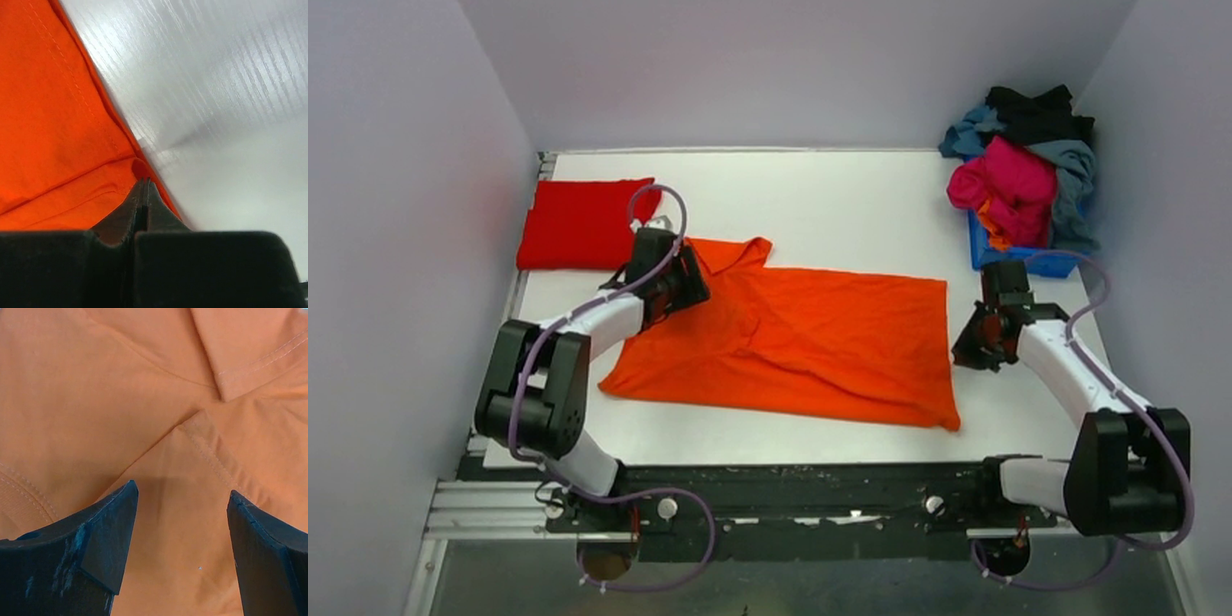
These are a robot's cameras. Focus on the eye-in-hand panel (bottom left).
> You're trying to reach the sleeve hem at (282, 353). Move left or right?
I'm going with right.
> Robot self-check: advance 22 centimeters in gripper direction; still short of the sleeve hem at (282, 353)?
No
